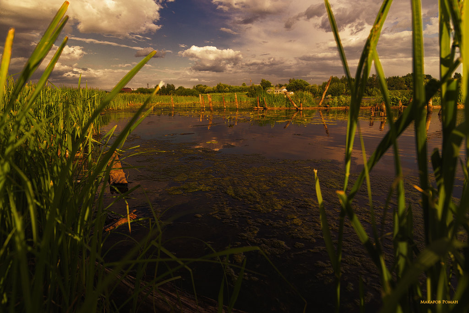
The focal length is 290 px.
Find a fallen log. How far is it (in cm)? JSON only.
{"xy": [121, 221], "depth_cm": 280.8}
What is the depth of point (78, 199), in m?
2.22
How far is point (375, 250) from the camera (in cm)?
199.3
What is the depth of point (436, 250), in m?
1.91
